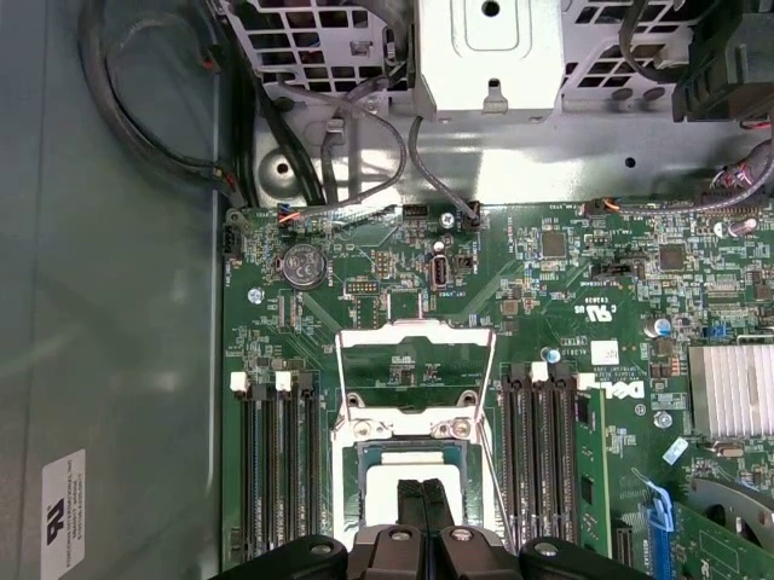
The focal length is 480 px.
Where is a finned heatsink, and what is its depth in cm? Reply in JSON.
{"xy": [732, 393], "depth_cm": 21.9}
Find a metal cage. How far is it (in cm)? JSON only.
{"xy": [490, 54], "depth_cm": 15.9}
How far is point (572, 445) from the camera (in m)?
0.222
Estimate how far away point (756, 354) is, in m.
0.222
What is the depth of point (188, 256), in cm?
20.2
